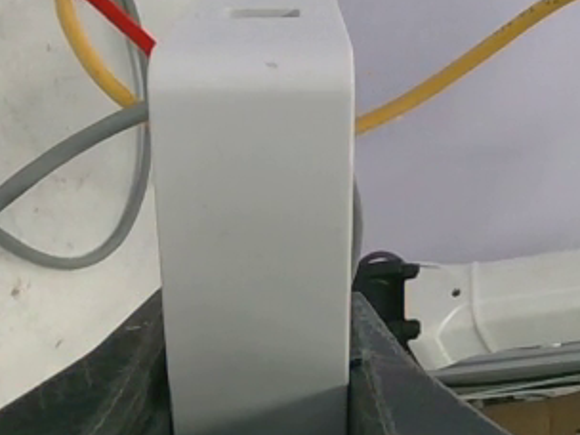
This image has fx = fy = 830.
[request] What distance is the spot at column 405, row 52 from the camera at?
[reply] About 815 mm from the camera.
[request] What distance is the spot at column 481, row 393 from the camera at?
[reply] About 901 mm from the camera.
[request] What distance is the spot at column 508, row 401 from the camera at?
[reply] About 1003 mm from the camera.
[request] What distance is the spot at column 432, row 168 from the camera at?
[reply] About 874 mm from the camera.
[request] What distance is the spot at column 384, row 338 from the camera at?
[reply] About 113 mm from the camera.
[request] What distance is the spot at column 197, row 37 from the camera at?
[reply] About 95 mm from the camera.
